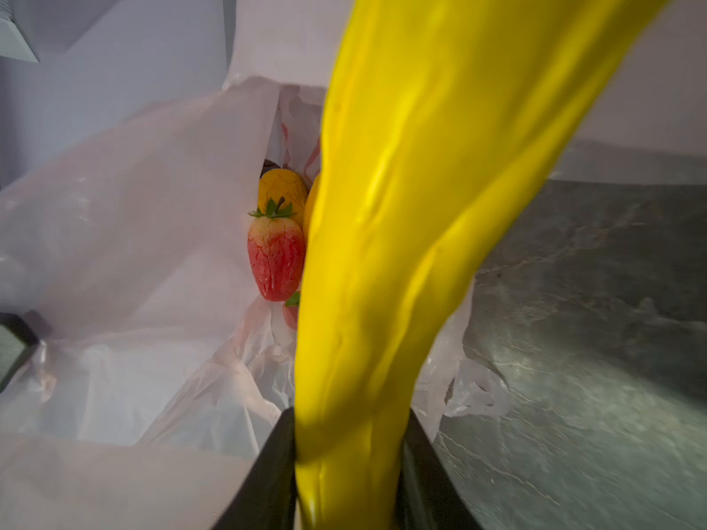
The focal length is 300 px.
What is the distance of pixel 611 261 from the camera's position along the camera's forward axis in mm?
118

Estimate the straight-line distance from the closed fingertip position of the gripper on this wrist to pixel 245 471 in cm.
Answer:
9.4

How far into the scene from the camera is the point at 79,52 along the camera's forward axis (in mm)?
496

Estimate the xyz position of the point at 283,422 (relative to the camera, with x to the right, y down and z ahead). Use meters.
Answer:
(-0.020, 0.042, 0.085)

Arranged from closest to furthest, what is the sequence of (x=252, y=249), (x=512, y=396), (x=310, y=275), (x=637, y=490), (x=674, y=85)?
(x=310, y=275) → (x=674, y=85) → (x=637, y=490) → (x=512, y=396) → (x=252, y=249)

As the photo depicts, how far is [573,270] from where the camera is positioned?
0.128 meters

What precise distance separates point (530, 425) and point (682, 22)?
155 mm

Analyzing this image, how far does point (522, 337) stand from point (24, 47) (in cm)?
69.7

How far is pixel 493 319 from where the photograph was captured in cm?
16.0

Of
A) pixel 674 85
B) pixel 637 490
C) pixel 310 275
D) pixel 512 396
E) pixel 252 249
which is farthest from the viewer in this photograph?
pixel 252 249

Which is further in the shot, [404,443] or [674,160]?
[674,160]

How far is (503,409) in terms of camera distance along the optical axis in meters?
0.162

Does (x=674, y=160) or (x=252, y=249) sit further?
(x=252, y=249)

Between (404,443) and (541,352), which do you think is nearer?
(404,443)

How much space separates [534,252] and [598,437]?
7.5cm

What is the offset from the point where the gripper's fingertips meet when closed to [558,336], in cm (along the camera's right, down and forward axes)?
(9.3, -1.9, 3.9)

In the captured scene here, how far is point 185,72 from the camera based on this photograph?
0.577 metres

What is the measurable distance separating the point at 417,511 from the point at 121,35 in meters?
0.772

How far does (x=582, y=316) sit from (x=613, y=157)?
0.194 feet

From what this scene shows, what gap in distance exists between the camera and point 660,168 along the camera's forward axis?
10.4cm

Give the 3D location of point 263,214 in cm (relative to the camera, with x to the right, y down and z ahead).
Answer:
(-8.2, -4.3, 26.8)

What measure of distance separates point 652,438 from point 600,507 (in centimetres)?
3.9

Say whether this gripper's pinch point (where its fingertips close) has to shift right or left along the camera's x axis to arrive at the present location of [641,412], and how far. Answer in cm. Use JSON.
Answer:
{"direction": "right", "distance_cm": 11.0}

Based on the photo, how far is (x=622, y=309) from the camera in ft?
0.383

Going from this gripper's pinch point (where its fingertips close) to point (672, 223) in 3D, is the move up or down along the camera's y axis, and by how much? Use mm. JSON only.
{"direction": "up", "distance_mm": 61}

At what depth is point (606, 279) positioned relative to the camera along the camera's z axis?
0.392 ft

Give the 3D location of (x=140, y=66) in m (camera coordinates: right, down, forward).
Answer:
(-0.405, -0.351, 0.540)
